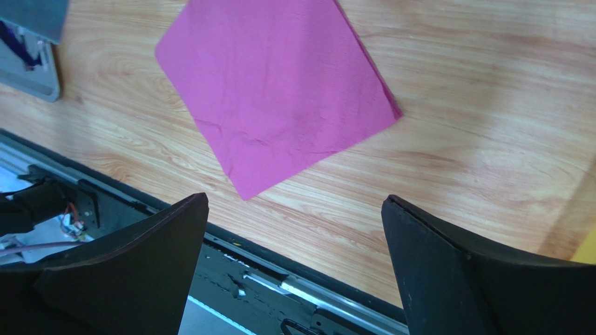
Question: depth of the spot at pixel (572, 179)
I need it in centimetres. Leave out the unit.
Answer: 20.5

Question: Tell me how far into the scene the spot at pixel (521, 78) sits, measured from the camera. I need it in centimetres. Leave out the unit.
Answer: 19.8

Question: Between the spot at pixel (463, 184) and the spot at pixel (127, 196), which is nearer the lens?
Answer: spot at pixel (463, 184)

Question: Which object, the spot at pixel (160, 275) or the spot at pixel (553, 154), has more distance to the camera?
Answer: spot at pixel (553, 154)

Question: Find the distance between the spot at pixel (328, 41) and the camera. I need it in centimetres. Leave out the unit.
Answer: 24.7

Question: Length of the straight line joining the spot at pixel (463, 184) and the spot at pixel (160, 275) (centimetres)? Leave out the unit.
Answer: 22.8

